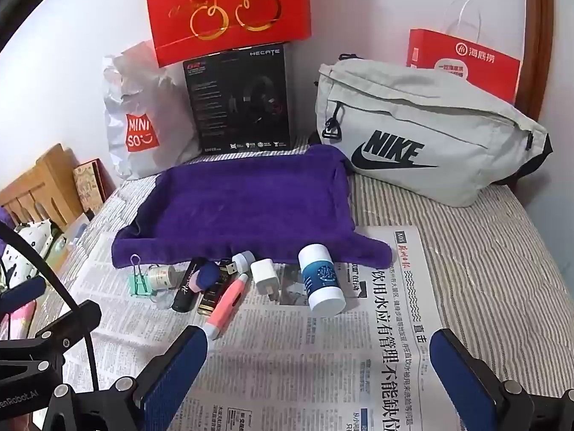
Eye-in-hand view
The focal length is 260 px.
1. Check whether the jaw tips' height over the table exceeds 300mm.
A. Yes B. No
B. No
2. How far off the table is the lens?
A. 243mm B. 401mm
A. 243mm
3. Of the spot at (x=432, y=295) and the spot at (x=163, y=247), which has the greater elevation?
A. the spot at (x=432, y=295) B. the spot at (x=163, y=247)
B. the spot at (x=163, y=247)
